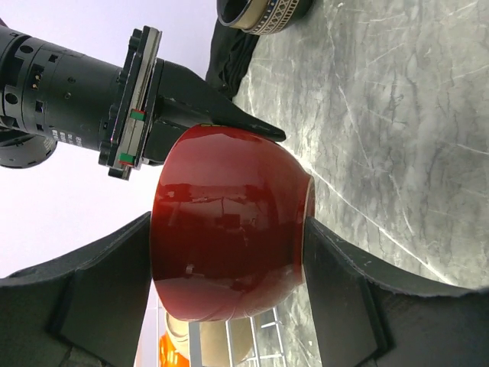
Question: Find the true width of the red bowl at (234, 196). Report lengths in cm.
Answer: about 6.5 cm

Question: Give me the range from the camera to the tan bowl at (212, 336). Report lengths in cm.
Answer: about 29.6 cm

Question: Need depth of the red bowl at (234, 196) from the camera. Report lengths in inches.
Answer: about 4.8 in

